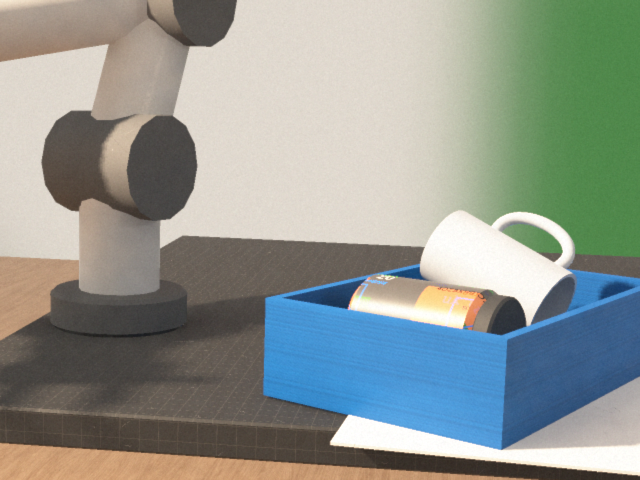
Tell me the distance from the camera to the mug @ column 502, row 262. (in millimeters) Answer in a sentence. The mug @ column 502, row 262 lies at roughly 913 mm from the camera.
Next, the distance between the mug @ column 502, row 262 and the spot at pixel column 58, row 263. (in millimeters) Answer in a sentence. The distance of the mug @ column 502, row 262 from the spot at pixel column 58, row 263 is about 4967 mm.
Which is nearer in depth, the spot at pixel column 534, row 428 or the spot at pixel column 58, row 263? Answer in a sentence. Between the spot at pixel column 534, row 428 and the spot at pixel column 58, row 263, the lens is nearest to the spot at pixel column 534, row 428.
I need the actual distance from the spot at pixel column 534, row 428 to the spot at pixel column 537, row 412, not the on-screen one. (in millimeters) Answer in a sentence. The segment joining the spot at pixel column 534, row 428 and the spot at pixel column 537, row 412 has a length of 11 mm.
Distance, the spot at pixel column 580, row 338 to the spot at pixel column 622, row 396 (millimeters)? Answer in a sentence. The spot at pixel column 580, row 338 and the spot at pixel column 622, row 396 sit about 84 mm from each other.
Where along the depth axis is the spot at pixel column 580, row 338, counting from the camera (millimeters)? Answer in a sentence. The estimated depth of the spot at pixel column 580, row 338 from the camera is 855 mm.
